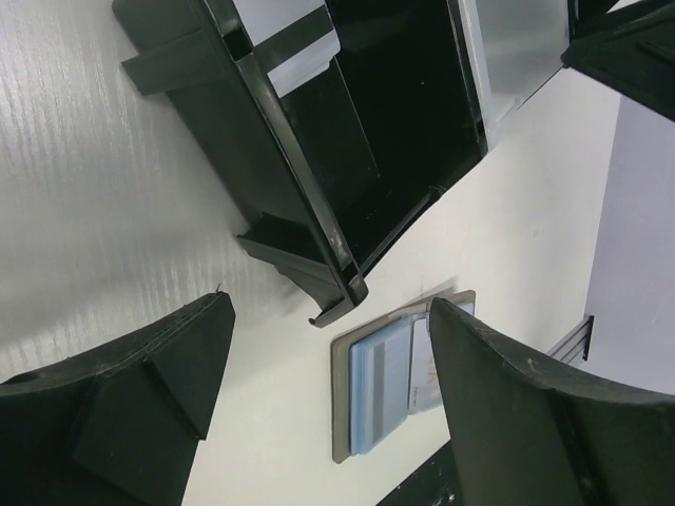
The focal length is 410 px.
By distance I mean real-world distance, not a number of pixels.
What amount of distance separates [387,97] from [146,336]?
7.20 inches

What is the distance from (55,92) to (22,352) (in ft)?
0.330

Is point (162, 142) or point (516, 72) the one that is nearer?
point (162, 142)

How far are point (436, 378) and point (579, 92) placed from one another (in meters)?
0.405

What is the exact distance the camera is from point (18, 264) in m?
0.153

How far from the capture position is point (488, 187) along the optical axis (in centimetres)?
39.5

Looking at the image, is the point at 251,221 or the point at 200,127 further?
the point at 251,221

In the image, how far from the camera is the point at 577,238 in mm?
623

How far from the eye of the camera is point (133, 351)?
3.53 inches

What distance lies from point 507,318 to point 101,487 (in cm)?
48.4

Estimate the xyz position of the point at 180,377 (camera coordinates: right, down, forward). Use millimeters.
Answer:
(-41, 30, 104)

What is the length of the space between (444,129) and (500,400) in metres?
0.170

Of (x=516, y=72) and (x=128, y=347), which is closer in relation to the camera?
(x=128, y=347)

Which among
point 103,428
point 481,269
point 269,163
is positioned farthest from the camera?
point 481,269

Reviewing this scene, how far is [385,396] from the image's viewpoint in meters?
0.321

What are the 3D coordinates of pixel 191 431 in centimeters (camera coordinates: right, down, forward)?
(-4.1, 4.8, 11.1)

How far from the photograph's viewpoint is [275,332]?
0.813ft

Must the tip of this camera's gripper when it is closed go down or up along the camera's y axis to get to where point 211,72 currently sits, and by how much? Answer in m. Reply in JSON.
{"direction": "up", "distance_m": 0.073}

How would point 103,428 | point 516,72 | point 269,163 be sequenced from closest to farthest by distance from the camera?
point 103,428, point 269,163, point 516,72

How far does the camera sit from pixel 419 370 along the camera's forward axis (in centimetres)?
35.0

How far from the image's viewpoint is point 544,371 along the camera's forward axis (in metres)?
0.079

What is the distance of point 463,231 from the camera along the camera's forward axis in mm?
378

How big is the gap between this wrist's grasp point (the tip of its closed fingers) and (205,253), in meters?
0.086

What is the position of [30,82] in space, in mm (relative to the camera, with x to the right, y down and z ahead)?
(-111, -62, 145)

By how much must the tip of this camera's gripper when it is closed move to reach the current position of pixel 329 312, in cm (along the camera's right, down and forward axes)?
(-0.1, 1.0, 4.3)

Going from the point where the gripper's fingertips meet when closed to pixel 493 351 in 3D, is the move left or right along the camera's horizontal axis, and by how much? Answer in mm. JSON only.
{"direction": "right", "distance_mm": 38}

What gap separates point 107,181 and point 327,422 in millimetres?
217
